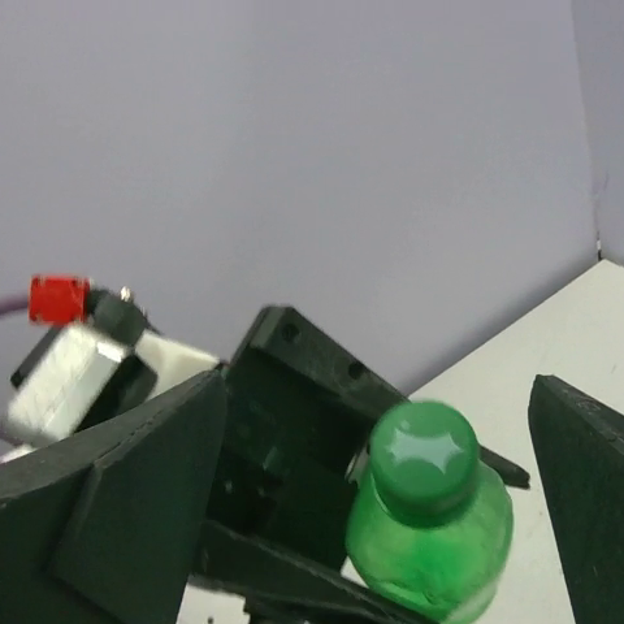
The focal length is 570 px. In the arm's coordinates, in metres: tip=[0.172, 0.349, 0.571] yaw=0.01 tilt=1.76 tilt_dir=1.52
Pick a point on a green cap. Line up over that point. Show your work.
Green cap: pixel (425, 455)
Where the gripper would land: (392, 416)
Offset right in the picture: about 0.008 m
Offset up in the picture: about -0.012 m
Picture right, in the arm's axes = (cos(yaw), sin(yaw)) = (cos(0.01), sin(0.01)) = (1.000, 0.010)
Picture up, in the arm's axes = (-sin(yaw), cos(yaw)) = (-0.010, 1.000)
Move = offset right * picture right + offset up * picture up = 0.008 * (1.000, 0.010) + (-0.012) * (-0.010, 1.000) = (0.008, -0.012) m
Goal = tip + move = (0.172, 0.349) + (0.008, -0.012) = (0.180, 0.337) m
Distance to move = sqrt(0.008^2 + (-0.012)^2) = 0.014 m
Lined up to begin with (within 0.02 m)? 0.014 < 0.02, so yes
